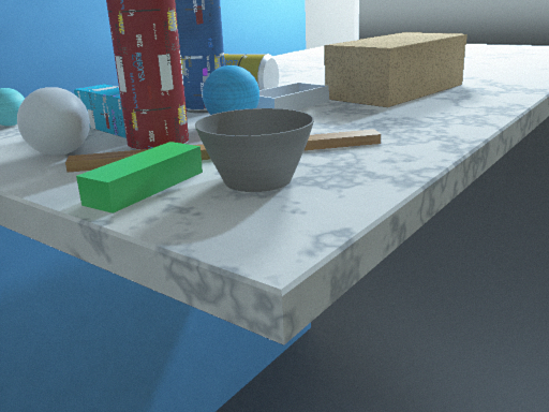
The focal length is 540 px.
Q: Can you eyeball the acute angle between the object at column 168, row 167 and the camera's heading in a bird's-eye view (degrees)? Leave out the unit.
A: 33
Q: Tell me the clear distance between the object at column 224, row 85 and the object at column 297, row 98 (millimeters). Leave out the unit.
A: 21
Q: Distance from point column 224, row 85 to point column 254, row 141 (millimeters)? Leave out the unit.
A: 197
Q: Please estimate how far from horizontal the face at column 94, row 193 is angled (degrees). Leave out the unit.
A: 90
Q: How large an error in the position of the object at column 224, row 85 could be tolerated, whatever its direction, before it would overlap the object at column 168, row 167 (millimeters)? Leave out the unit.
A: 118
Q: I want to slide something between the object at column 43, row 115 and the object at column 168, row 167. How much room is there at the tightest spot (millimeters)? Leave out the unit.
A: 89
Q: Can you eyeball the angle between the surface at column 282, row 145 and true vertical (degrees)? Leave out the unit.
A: 20
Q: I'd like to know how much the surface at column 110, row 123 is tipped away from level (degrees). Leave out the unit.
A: 90
